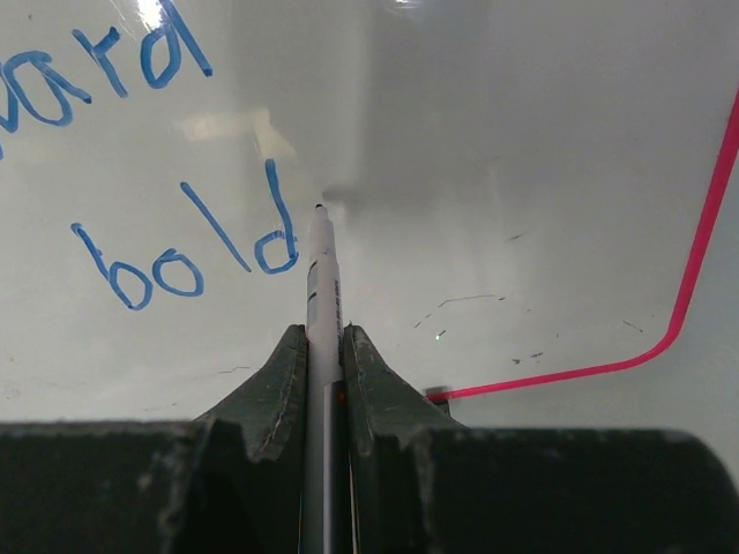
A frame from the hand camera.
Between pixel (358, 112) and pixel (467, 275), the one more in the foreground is pixel (358, 112).
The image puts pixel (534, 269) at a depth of 222 mm.
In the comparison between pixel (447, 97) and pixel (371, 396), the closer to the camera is pixel (371, 396).
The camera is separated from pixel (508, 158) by 184 mm.
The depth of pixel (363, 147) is 176 mm.
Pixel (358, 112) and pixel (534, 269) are 106 mm apart.
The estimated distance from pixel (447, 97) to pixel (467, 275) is 81 mm.
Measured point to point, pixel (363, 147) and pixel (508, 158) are 53 mm apart.
